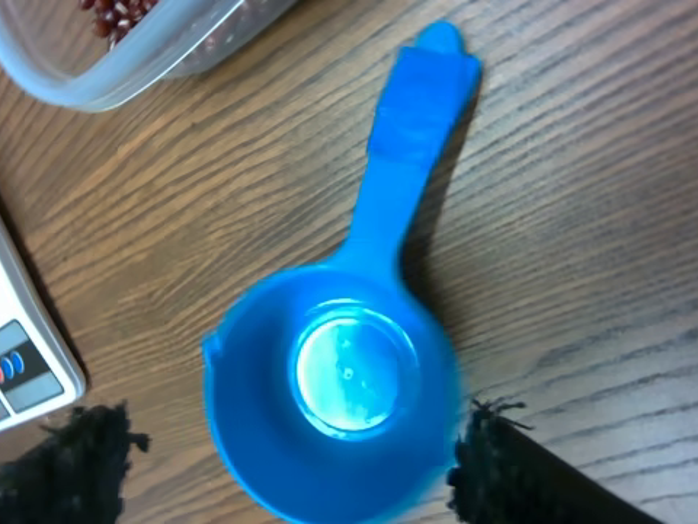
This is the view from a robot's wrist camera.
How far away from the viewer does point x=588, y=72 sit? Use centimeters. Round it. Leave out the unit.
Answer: 16
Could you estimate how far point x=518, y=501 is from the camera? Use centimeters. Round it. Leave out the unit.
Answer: 8
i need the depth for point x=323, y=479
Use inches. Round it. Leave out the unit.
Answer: 7
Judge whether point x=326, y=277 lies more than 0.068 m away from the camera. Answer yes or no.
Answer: yes
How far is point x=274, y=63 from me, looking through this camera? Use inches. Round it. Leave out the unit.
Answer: 8
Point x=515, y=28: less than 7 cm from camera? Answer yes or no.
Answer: no
